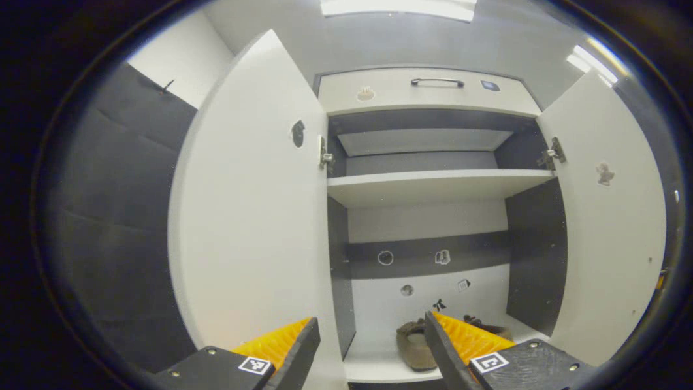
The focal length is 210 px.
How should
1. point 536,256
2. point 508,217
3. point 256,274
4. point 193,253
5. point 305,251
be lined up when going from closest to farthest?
point 193,253 < point 256,274 < point 305,251 < point 536,256 < point 508,217

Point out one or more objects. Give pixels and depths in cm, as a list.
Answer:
- metal handle [437, 81]: 32.9 cm
- shoe cabinet [434, 187]: 32.5 cm

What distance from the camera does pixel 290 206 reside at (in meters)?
0.208

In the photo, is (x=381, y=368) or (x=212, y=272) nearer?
(x=212, y=272)

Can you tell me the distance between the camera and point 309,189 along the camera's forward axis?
0.255 m

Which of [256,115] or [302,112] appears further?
[302,112]

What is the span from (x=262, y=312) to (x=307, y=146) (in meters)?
0.216

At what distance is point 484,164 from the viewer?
0.462 meters

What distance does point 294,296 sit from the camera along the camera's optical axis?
0.184 meters

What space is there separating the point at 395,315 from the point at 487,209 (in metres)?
0.387

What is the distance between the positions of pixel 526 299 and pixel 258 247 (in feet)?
1.867

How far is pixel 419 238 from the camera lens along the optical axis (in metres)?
0.458

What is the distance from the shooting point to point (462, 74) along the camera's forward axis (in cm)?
32.0

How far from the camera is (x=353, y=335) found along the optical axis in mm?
417

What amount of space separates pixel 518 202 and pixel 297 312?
518 mm

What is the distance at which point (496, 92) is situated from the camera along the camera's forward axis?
0.954 feet

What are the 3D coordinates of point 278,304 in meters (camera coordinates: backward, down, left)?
(-0.153, 0.107, 0.063)

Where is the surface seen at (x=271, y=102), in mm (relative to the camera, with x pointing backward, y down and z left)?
(-177, -104, 75)
